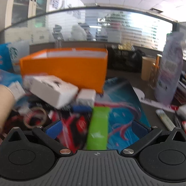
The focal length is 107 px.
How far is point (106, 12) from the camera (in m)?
0.462
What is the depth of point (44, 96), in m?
0.202
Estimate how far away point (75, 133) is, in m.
0.185
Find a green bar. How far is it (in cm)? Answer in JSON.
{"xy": [99, 127], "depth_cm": 18.4}
